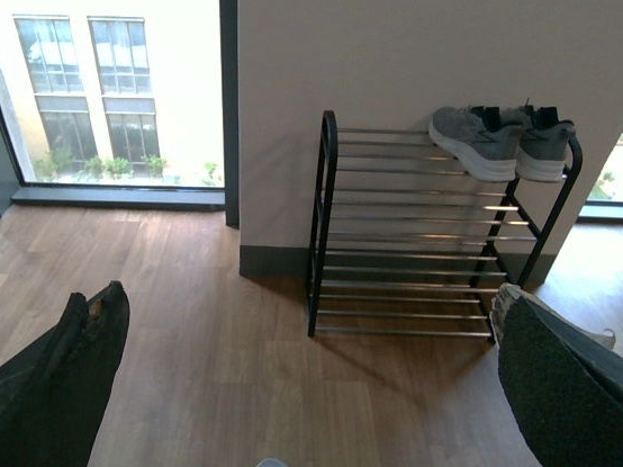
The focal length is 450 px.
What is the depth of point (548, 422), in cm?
8.2
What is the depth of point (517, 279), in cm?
108.0
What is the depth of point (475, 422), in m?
0.876
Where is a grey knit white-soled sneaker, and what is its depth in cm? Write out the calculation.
Pixel: (482, 140)
Opposite edges: (435, 144), (518, 144)
Apparent size = 518 - 435 = 83 px
Actual size ~ 16.2 cm
Distance = focal length * actual size / apparent size = 450 * 16.2 / 83 = 87.8 cm
